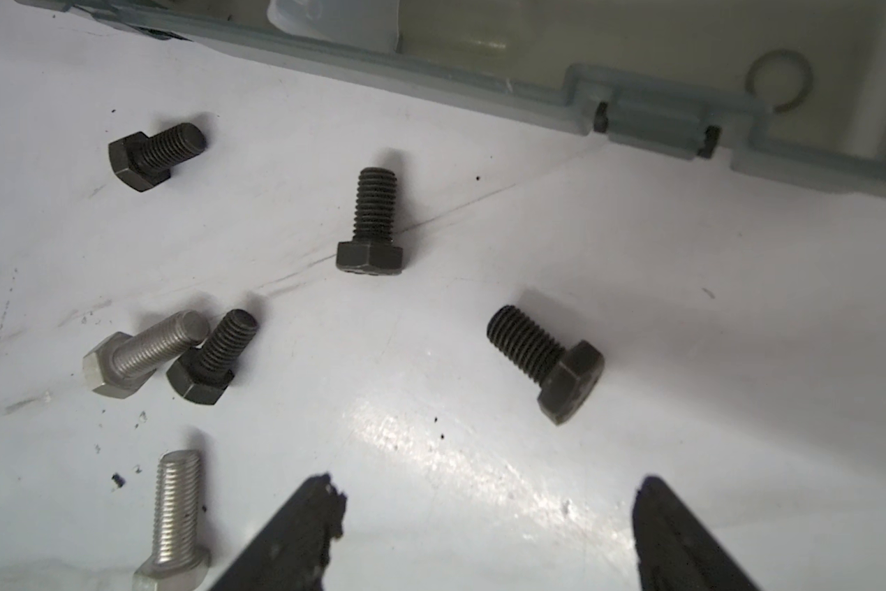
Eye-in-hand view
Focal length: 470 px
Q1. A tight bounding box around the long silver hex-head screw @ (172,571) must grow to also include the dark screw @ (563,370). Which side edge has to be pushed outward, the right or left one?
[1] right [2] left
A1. 1

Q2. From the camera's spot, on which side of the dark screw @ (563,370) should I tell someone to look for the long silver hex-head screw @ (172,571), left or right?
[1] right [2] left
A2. 2

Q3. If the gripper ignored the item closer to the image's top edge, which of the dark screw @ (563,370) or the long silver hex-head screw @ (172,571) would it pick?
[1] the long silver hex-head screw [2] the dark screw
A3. 1

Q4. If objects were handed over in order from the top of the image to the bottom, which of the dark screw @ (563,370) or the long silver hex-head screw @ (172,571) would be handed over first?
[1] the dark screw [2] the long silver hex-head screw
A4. 1

